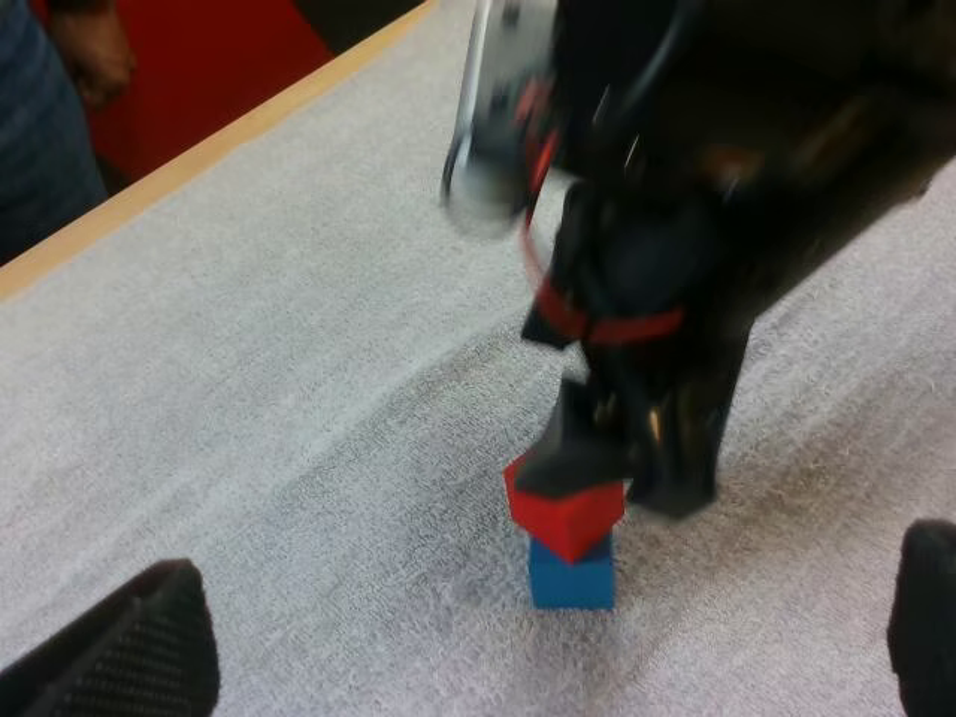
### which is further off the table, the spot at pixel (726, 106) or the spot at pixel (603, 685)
The one that's higher is the spot at pixel (726, 106).

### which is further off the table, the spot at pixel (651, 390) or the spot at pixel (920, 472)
The one that's higher is the spot at pixel (651, 390).

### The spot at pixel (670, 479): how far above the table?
The spot at pixel (670, 479) is 19.9 centimeters above the table.

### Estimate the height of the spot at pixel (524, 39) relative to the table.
The spot at pixel (524, 39) is 28.6 centimeters above the table.

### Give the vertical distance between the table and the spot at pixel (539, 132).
Measured up from the table, the spot at pixel (539, 132) is at 28.0 centimeters.

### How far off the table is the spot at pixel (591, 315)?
The spot at pixel (591, 315) is 21.5 centimeters above the table.

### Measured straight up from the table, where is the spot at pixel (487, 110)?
Measured up from the table, the spot at pixel (487, 110) is at 27.9 centimeters.

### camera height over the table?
The lens's height over the table is 41.4 centimeters.

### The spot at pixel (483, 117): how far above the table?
Measured up from the table, the spot at pixel (483, 117) is at 27.8 centimeters.

